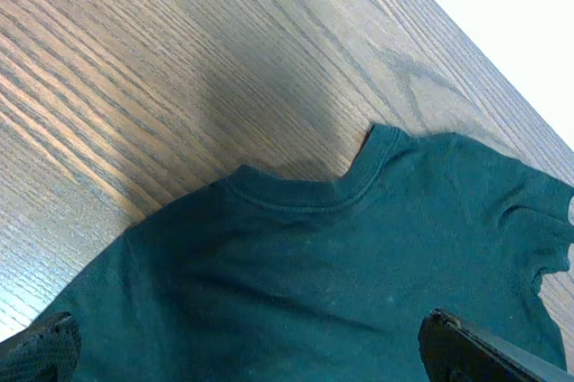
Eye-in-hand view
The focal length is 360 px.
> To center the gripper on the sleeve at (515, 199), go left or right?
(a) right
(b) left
(a)
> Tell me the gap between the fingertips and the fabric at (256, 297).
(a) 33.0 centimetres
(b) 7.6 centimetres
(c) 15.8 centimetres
(c)
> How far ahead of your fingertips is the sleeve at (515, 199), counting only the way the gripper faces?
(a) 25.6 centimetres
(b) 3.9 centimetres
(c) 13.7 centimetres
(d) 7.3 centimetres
(a)
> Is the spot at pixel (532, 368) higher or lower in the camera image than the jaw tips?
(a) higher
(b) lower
(b)
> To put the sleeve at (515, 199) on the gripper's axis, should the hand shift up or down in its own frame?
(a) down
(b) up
(a)
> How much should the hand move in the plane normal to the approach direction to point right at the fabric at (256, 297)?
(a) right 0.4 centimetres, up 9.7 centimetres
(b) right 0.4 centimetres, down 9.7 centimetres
(b)
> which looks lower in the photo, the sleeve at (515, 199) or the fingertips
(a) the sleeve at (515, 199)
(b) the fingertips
(b)
